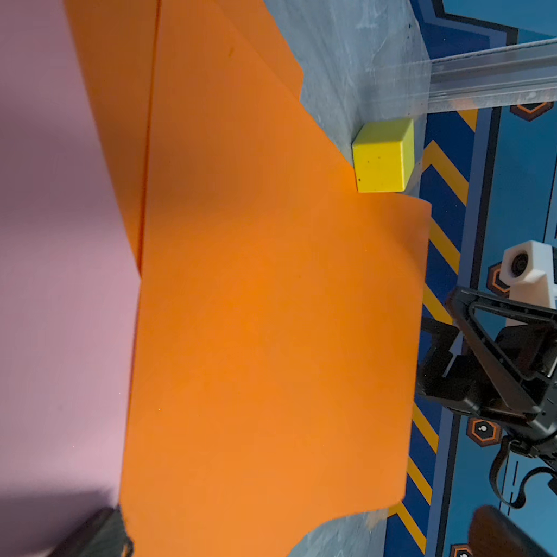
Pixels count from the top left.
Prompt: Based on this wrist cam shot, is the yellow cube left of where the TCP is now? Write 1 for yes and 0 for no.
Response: 0

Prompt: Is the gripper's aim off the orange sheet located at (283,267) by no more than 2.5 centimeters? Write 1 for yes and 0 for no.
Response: 0

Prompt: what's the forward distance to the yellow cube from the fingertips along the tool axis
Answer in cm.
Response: Looks like 16.5 centimeters.

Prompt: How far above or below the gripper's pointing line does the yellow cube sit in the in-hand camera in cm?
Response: Offset is 7.4 centimeters up.

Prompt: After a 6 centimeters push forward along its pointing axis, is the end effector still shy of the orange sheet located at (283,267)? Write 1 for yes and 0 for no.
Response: 1

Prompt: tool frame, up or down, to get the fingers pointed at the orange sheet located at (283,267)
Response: You'd move up.

